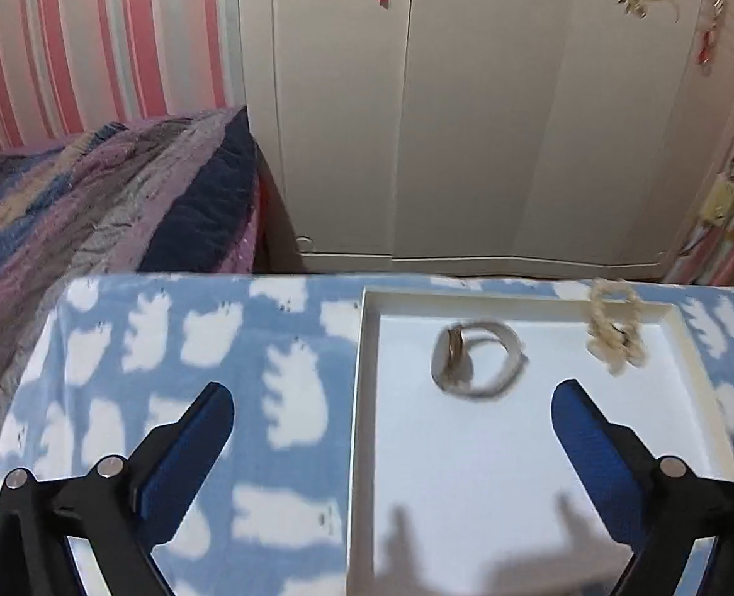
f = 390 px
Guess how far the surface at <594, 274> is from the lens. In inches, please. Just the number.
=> 49.9
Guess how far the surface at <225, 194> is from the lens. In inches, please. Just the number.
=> 33.2
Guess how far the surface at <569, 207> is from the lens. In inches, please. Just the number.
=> 42.4
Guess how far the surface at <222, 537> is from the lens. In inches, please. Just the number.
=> 8.3
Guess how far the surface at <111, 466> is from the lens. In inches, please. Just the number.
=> 2.6
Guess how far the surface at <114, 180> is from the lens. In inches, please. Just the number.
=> 35.1
